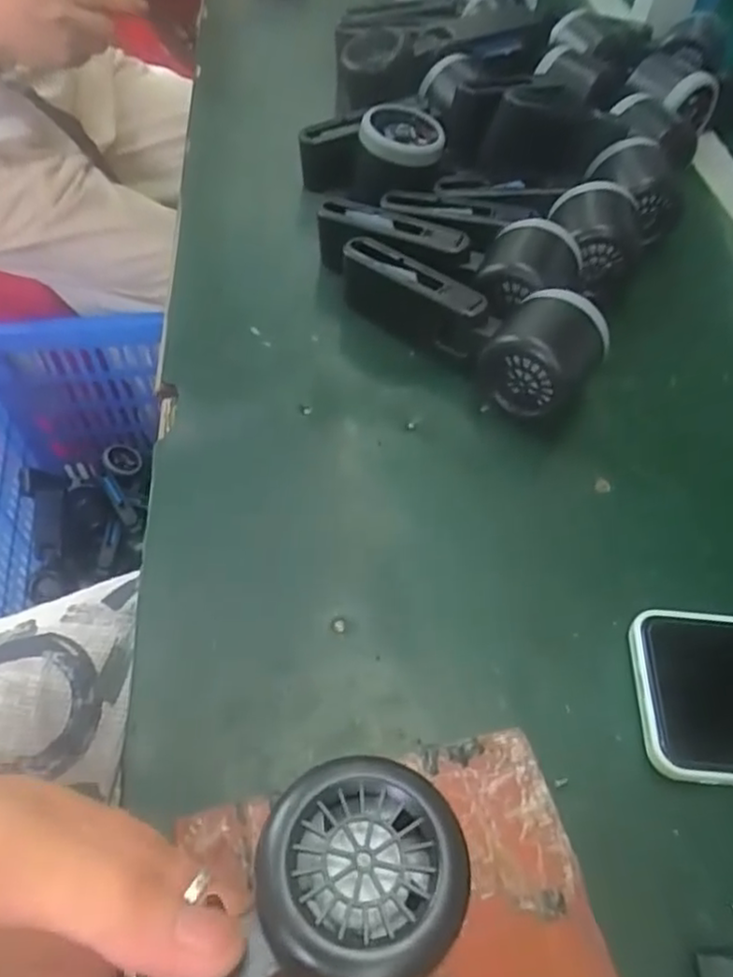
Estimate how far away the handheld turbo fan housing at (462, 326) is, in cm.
39.3
